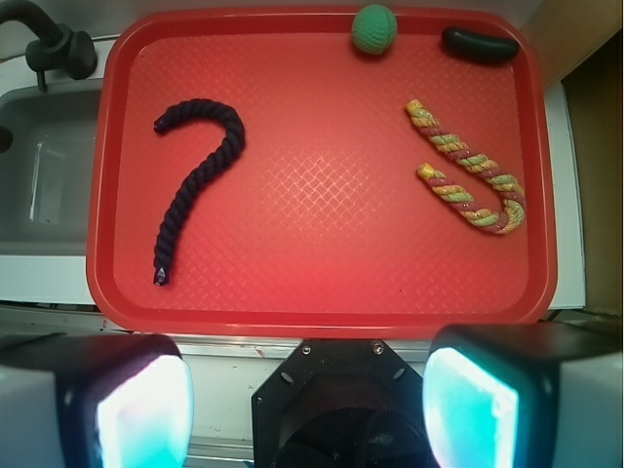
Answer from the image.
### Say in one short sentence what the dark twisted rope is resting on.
The dark twisted rope is resting on a red tray.

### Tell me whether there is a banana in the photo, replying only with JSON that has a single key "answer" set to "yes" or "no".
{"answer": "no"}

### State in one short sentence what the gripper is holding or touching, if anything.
The gripper doesn't appear to be holding or touching anything.

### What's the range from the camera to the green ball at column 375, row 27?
about 272 millimeters

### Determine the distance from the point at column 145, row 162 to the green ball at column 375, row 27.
about 242 millimeters

